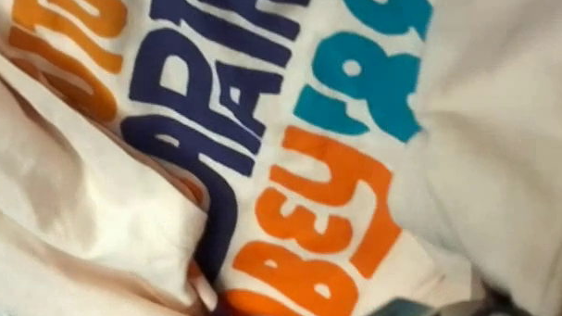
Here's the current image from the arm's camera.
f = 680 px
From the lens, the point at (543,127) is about 132 millimeters away.
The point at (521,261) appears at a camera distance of 130 millimeters.
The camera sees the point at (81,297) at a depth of 275 millimeters.
